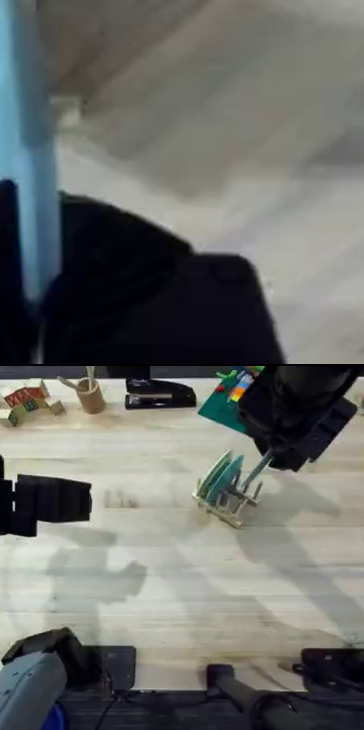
In camera coordinates, point (248, 250) has a depth of 42 centimetres.
Relative to the camera, point (193, 64) sits at a depth of 39 centimetres.
The distance from the camera to point (229, 41) comes out to 39 centimetres.
Point (176, 170) appears at a camera distance of 40 centimetres.
Measured from the camera, point (322, 94) is 40 centimetres away.
Measured point to point, point (229, 41) and point (248, 250) are 11 centimetres apart.
Measured point to point, point (136, 134) and point (322, 94) are 9 centimetres apart.
Measured from the camera, point (310, 47) is 39 centimetres away.
